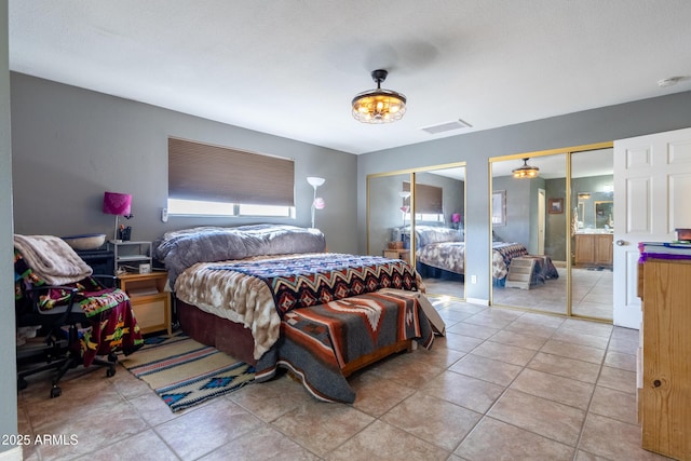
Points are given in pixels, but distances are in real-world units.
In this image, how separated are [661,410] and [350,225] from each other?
480cm

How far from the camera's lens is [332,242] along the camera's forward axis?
5734 millimetres

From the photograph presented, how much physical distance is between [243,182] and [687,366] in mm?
4448

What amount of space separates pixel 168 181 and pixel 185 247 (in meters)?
0.98

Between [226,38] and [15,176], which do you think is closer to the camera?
[226,38]

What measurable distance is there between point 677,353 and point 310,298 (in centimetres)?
212

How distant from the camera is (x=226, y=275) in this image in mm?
2793

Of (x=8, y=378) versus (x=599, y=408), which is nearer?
(x=8, y=378)

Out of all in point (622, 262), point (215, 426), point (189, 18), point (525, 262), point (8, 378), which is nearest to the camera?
point (8, 378)

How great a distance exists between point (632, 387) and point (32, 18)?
462 centimetres

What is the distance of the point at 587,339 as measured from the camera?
3.16 m

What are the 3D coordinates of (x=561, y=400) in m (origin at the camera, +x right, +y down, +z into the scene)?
(1.35, 1.06, 2.06)

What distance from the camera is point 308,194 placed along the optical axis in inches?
211

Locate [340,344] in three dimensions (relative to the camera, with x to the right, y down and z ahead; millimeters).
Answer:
(-33, 772, 2229)

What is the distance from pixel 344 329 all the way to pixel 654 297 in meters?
1.68

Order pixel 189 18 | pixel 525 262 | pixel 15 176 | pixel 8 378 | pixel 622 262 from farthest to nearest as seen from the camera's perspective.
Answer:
pixel 525 262 → pixel 622 262 → pixel 15 176 → pixel 189 18 → pixel 8 378

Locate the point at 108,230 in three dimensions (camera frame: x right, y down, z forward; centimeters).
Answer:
(-243, 0, 339)

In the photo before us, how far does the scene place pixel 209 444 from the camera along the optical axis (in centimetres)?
165

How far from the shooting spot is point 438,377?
7.82 feet

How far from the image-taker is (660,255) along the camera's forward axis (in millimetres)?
1585

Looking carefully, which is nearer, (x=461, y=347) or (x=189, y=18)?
(x=189, y=18)

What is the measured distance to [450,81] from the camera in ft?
9.99

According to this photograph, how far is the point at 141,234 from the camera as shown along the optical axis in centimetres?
363
